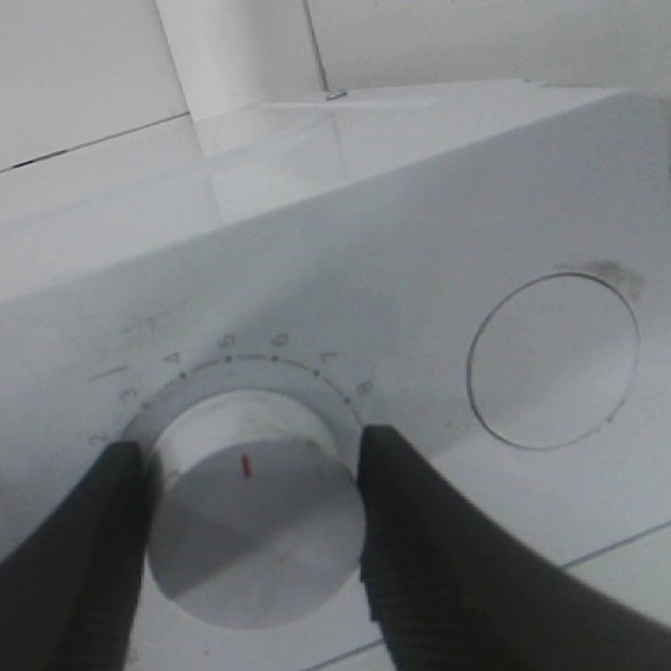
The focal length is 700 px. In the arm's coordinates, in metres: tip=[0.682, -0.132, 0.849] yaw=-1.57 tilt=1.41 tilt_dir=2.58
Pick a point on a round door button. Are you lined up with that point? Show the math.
Round door button: pixel (555, 361)
Going straight down, the gripper lands at: (237, 490)
Offset right in the picture: about -0.005 m, ignoring height (the point only appears right of the landing spot because of the viewpoint)
Offset up in the picture: about -0.008 m, ignoring height (the point only appears above the landing spot because of the viewpoint)
Picture right, in the arm's axes = (cos(yaw), sin(yaw)) = (cos(-1.57), sin(-1.57)) = (0.001, -1.000)
Picture up, in the arm's axes = (-sin(yaw), cos(yaw)) = (1.000, 0.001)
Move = offset right * picture right + offset up * picture up = -0.005 * (0.001, -1.000) + (-0.008) * (1.000, 0.001) = (-0.008, 0.005) m
New position = tip + move = (0.682, -0.132) + (-0.008, 0.005) = (0.674, -0.127) m
Length of the move = sqrt((-0.008)^2 + 0.005^2) = 0.009 m
Lined up (within 0.02 m)? 0.009 < 0.02, so yes
